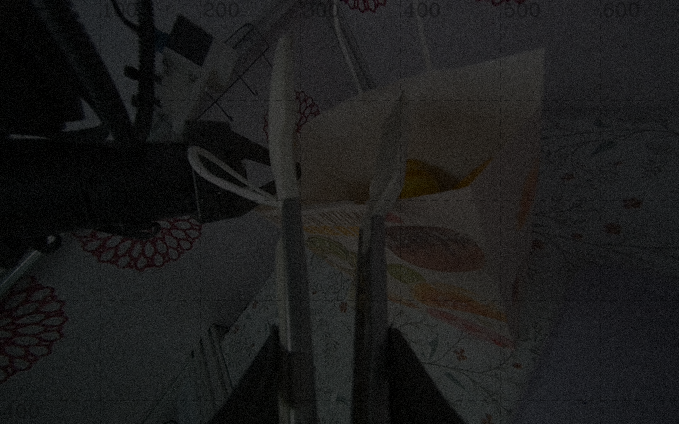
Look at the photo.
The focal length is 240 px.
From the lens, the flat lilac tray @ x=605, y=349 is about twenty-three centimetres away.
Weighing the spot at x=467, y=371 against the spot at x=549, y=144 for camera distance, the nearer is the spot at x=467, y=371.
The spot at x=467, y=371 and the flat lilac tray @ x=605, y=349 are thirteen centimetres apart.
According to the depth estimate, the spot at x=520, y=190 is fourteen centimetres from the camera.
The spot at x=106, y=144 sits fifteen centimetres from the camera.
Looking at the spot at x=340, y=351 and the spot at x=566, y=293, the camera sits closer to the spot at x=566, y=293.
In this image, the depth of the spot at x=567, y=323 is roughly twenty-six centimetres.
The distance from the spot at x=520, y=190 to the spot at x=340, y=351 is thirty-five centimetres.
